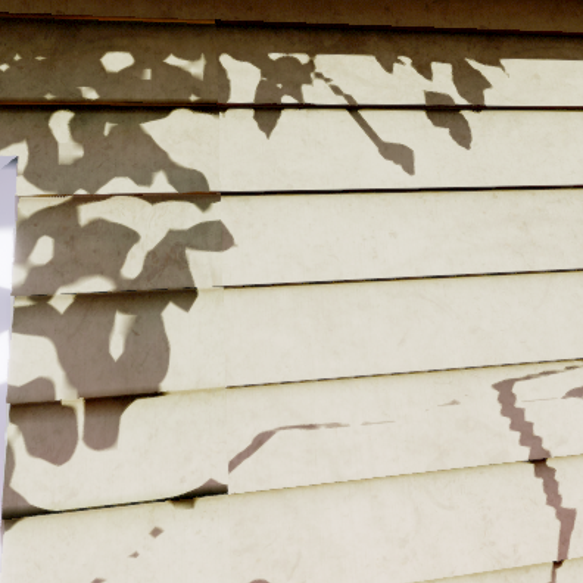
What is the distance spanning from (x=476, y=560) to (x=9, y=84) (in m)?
1.70

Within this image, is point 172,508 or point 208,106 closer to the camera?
point 172,508

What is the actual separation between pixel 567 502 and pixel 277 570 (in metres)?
0.77

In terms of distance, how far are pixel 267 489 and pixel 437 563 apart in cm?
47

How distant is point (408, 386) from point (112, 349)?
0.75 m

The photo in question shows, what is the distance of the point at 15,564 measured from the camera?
1.17 m

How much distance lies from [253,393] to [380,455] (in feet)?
1.17

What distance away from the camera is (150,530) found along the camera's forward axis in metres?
1.19

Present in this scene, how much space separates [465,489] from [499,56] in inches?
49.2

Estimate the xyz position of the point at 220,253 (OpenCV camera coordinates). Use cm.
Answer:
(-18, -10, 124)

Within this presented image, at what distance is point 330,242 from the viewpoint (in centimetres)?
126

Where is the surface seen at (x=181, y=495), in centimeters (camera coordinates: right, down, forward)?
(-25, 47, 119)

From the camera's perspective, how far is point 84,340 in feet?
3.97

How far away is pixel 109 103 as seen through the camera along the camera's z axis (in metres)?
1.25

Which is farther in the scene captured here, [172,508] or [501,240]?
[501,240]

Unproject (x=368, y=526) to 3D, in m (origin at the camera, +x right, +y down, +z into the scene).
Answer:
(0.20, 0.58, 1.22)

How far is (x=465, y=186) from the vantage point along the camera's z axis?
4.23 ft

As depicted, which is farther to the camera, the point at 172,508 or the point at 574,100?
the point at 574,100

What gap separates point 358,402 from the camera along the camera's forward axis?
1.24m

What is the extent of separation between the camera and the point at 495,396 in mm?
1262

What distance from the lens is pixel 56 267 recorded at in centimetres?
121
